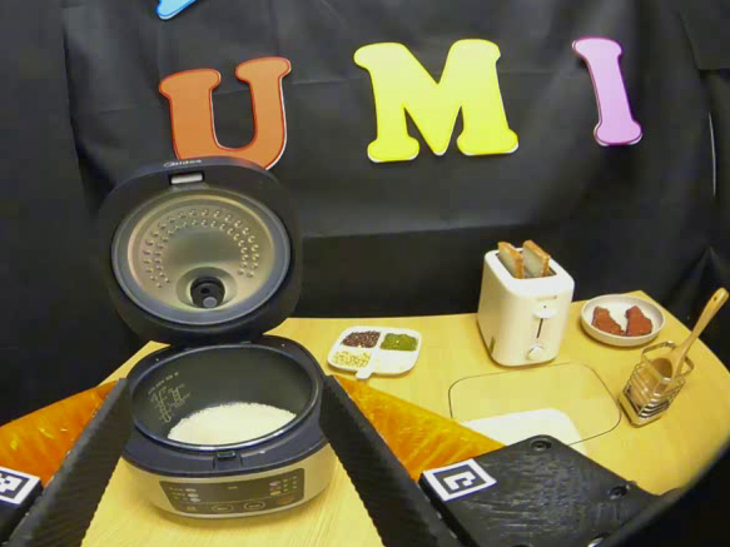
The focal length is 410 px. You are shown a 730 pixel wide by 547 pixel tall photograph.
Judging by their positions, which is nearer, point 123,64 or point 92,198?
point 123,64

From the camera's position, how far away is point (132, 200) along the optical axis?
331mm

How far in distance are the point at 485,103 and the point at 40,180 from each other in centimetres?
105.2

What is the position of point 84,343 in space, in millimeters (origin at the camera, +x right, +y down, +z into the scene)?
(-686, 236, 823)

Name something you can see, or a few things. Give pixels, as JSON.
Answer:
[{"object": "round dark-grey rice cooker", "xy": [229, 434]}]

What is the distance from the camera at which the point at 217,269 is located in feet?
1.396

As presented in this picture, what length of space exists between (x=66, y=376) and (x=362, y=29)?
3.949 feet

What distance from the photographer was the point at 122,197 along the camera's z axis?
0.324m

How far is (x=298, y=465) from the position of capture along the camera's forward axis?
0.987 ft

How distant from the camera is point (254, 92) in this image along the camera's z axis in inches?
30.63

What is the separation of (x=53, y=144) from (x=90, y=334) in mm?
566

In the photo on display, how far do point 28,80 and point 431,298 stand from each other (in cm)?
113.5

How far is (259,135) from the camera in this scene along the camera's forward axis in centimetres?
81.2

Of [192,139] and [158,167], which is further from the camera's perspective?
[192,139]

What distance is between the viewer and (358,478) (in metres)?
0.115

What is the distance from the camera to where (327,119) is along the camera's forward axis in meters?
0.811

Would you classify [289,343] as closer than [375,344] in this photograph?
Yes

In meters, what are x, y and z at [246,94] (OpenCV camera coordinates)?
(-0.248, -0.454, 0.779)
